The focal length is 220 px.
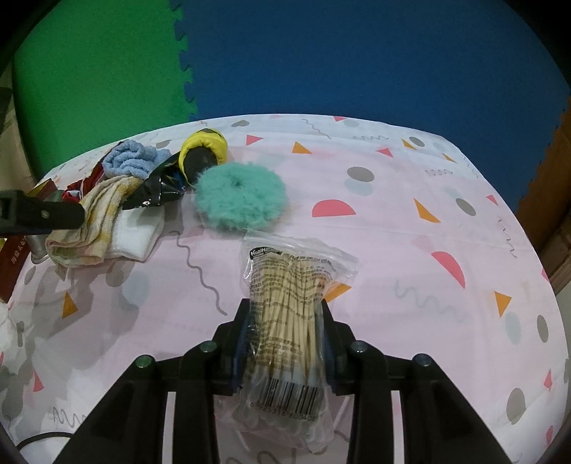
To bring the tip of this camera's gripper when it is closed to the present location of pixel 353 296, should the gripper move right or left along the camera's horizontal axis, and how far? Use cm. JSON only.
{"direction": "right", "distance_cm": 4.4}

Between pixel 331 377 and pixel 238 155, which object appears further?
pixel 238 155

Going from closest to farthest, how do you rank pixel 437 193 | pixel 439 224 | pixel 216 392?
pixel 216 392
pixel 439 224
pixel 437 193

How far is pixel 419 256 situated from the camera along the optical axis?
0.484 feet

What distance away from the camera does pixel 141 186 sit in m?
0.138

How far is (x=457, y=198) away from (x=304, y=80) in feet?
1.037

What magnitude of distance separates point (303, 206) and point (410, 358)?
0.470ft

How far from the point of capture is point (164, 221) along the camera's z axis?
0.179 metres

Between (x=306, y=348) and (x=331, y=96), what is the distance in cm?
40.7

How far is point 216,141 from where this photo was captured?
0.212 metres

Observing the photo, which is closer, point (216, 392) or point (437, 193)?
point (216, 392)

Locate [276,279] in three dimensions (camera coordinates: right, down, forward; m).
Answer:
(-0.003, 0.018, 0.116)

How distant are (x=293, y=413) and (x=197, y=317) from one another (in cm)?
8.1

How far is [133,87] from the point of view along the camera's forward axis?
0.298 m

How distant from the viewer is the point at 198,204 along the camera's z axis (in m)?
0.148

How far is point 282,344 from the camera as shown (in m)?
0.088

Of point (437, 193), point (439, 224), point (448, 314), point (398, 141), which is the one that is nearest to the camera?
point (448, 314)

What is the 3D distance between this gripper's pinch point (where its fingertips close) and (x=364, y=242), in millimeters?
78

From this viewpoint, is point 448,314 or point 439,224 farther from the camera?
point 439,224

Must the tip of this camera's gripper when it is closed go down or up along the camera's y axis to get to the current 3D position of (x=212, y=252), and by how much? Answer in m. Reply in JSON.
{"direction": "up", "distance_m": 0.032}

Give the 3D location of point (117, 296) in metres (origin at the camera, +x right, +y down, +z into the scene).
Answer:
(-0.124, 0.038, 0.129)

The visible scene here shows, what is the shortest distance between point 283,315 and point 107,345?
12.6 centimetres

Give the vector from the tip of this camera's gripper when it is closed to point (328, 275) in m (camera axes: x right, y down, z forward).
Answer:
(0.027, -0.019, 0.002)

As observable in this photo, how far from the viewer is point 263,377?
78 millimetres

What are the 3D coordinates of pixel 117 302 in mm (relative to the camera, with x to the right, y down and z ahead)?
(-122, 42, 125)

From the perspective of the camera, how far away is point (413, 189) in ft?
0.676

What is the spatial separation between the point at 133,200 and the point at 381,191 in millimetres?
223
